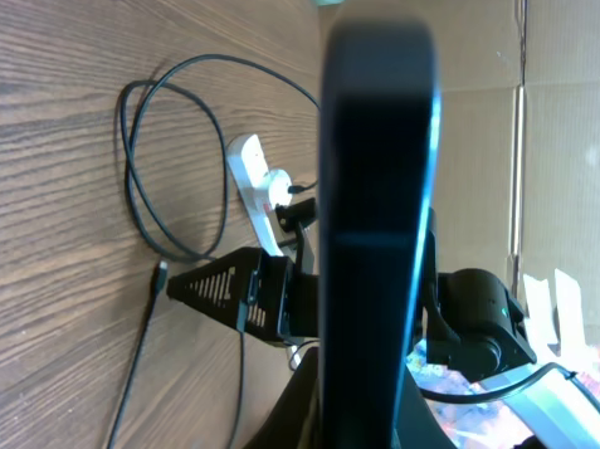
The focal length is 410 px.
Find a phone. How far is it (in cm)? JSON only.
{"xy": [376, 185], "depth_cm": 4.4}
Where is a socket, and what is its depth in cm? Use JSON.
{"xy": [258, 190], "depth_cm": 55.1}
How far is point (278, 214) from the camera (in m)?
0.396
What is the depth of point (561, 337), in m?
0.990
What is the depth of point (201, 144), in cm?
47.7
